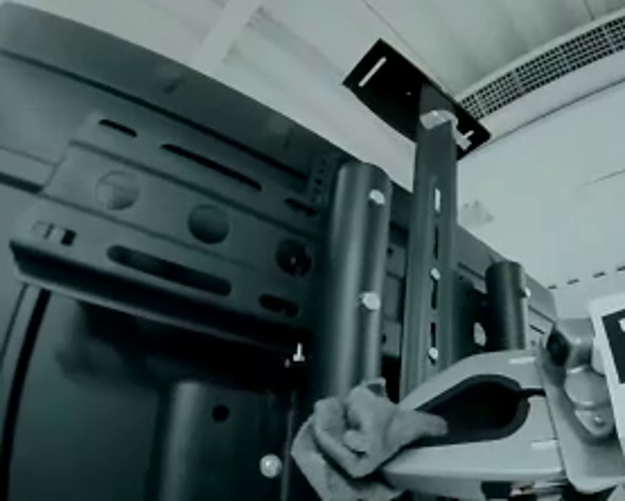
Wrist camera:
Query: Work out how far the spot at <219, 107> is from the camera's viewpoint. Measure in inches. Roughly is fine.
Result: 18
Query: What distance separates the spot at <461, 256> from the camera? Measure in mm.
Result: 568
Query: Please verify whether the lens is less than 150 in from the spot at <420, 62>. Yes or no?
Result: Yes
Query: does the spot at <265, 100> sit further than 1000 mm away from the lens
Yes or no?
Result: Yes
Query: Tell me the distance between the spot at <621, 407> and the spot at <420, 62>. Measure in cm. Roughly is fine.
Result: 180
